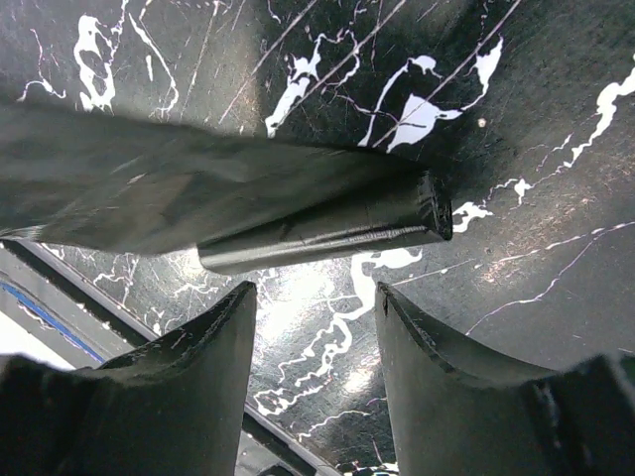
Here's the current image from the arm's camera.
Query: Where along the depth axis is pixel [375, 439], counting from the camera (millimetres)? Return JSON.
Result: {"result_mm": 266}
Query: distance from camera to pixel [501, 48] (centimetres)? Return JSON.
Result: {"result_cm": 12.2}
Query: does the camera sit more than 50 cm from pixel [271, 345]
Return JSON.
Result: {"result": false}
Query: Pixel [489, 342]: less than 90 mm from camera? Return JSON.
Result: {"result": false}
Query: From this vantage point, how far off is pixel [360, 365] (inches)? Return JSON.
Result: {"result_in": 9.1}
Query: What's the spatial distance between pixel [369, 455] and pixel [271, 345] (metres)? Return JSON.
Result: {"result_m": 0.113}
